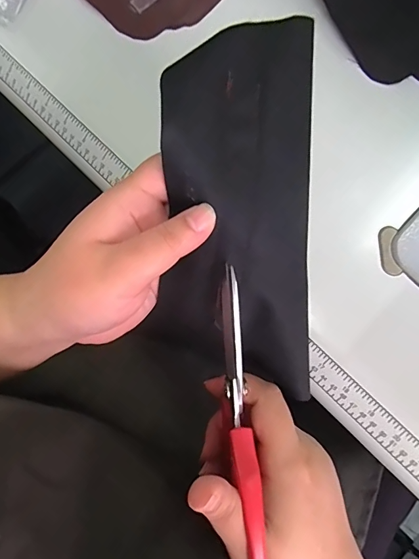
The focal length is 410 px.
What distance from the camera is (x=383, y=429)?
0.315m

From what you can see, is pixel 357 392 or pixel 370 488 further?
pixel 370 488

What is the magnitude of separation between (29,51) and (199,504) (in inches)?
15.49

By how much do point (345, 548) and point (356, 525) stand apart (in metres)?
0.215

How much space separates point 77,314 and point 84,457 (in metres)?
0.088

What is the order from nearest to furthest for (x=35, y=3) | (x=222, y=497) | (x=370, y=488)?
(x=222, y=497) → (x=35, y=3) → (x=370, y=488)

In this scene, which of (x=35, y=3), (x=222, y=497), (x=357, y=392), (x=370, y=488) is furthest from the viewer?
(x=370, y=488)

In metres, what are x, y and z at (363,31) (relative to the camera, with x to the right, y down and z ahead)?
(0.141, -0.227, 0.374)

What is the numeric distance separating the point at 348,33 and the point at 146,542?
0.430 metres

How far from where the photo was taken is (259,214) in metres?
0.207

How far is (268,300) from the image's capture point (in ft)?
0.735

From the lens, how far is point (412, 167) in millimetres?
355

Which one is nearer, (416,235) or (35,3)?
(416,235)

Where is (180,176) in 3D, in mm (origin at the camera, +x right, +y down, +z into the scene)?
(-14, -49, 194)

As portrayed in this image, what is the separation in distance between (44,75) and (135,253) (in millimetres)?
270

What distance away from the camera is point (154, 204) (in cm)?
20.8

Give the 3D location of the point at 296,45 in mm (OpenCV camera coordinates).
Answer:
(43, -115, 201)

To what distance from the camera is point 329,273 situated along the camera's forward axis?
33.6 centimetres

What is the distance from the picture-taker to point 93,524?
0.203 meters

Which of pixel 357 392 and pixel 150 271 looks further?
pixel 357 392

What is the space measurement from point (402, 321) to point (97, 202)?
0.826 ft

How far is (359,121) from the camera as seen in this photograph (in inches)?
14.17

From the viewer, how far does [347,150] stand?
0.352m
